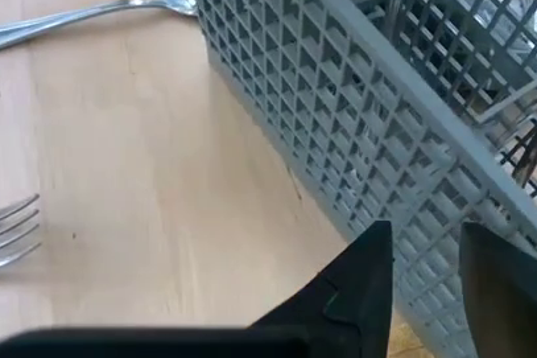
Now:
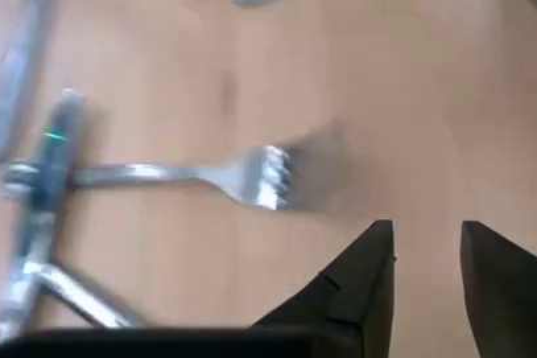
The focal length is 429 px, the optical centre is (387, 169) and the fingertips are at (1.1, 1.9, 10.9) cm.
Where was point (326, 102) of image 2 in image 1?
[34, 179]
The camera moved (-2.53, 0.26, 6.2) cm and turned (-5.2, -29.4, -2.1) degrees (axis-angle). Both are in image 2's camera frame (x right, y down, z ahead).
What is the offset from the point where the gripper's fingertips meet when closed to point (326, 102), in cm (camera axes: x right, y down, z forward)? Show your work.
Match in image 1: (34, 179)
Lens distortion: too large to triangulate
Estimated depth ≈ 19.7 cm
Right of the camera = (x − centre x) × depth ÷ focal length = (326 − 387) × 19.7 ÷ 429 = -2.8 cm
Down from the camera = (y − centre y) × depth ÷ focal length = (102 − 169) × 19.7 ÷ 429 = -3.1 cm
From the fingertips = (right, down, depth) − fingertips = (-2.8, -3.1, 19.7) − (1.1, 1.9, 10.9) = (-3.9, -5.0, 8.8) cm
Between the fingers? no
